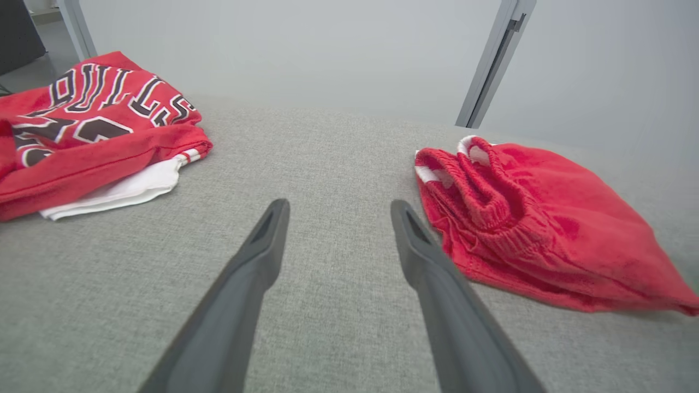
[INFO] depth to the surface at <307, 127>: 0.33m.
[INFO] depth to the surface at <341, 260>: 0.18m.
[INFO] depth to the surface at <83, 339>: 0.13m.
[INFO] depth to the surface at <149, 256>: 0.17m.
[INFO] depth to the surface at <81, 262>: 0.16m.
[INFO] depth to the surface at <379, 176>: 0.25m.
